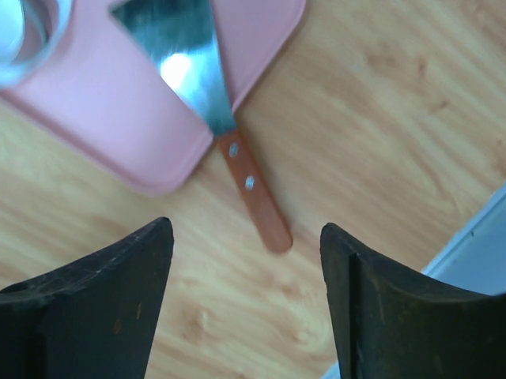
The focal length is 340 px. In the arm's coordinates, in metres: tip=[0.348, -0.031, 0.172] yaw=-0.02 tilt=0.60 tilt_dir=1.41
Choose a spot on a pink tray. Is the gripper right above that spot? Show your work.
Pink tray: pixel (97, 96)
Going straight down, the gripper lands at: (237, 164)
Error right in the picture ≈ -0.113 m
Error up in the picture ≈ 0.056 m
Picture right, in the arm's axes = (cos(yaw), sin(yaw)) = (cos(-0.02), sin(-0.02)) = (1.000, -0.020)
Picture up, in the arm's axes = (-sin(yaw), cos(yaw)) = (0.020, 1.000)
Move = error right × picture right + error up × picture up = -0.113 × (1.000, -0.020) + 0.056 × (0.020, 1.000) = (-0.112, 0.058) m
Goal = tip + move = (0.348, -0.031) + (-0.112, 0.058) = (0.236, 0.027) m
Distance to move = √((-0.112)² + 0.058²) = 0.126 m
Lined up (within 0.02 m)? 0.126 ≥ 0.02, so no
